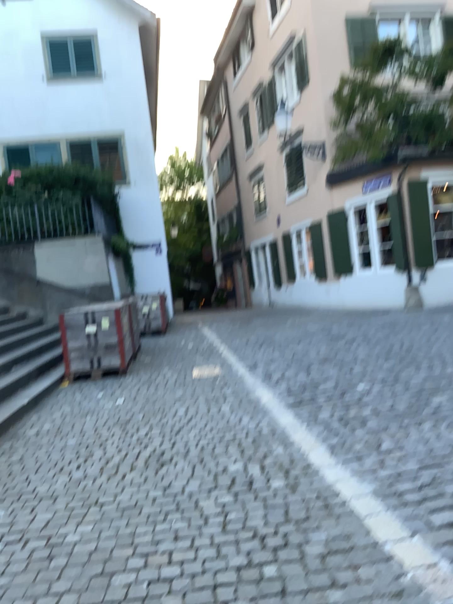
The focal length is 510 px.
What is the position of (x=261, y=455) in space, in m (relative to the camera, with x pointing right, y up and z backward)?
(0.25, -1.10, -3.51)

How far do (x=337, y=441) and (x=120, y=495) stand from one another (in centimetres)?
151

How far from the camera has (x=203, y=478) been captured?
321 cm

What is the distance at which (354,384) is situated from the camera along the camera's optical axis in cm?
491

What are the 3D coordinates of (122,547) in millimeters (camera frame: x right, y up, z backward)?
(-499, -1223, -2471)

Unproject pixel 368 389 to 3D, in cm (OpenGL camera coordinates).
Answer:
(131, -86, -468)

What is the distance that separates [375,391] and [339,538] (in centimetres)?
236

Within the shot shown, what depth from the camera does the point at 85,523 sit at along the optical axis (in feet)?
9.02

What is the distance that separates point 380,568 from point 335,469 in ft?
3.32

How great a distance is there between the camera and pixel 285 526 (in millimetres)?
2525

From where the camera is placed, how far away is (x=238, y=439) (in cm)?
390

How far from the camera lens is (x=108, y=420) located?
15.4ft

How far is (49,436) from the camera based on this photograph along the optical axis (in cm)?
441

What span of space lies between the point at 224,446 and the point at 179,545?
1.35m

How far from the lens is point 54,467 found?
12.0 feet

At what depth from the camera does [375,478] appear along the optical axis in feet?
9.56
